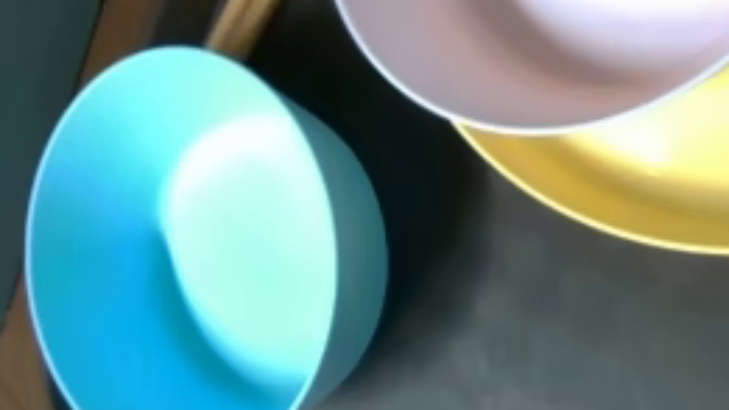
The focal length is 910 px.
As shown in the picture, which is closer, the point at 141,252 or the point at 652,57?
the point at 652,57

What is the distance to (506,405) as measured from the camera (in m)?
0.248

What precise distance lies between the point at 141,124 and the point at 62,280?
5.6cm

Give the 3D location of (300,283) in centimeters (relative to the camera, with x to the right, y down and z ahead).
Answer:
(-2.0, 2.5, 28.6)

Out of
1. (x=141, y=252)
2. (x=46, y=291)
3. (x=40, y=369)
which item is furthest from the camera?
(x=40, y=369)

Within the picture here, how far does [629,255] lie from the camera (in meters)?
0.232

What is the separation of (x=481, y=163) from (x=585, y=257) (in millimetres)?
40

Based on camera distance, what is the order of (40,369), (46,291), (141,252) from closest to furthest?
1. (46,291)
2. (141,252)
3. (40,369)

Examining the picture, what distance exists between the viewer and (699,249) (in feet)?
0.668

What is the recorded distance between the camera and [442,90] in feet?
0.711

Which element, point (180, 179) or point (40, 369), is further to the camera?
point (40, 369)

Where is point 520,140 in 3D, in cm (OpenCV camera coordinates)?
(4.0, -1.6, 23.3)

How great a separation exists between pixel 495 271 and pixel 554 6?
2.82 inches

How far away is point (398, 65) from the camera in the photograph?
0.717ft

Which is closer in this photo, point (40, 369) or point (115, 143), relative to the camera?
point (115, 143)

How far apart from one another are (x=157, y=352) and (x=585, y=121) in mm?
169

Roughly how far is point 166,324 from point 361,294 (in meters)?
0.091

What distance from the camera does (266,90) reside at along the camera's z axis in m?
0.240

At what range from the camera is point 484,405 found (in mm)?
252

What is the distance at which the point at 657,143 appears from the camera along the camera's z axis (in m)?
0.225

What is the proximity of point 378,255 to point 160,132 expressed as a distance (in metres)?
0.085

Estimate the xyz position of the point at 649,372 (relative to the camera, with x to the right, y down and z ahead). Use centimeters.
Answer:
(7.3, 4.3, 22.7)

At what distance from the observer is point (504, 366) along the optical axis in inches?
9.80
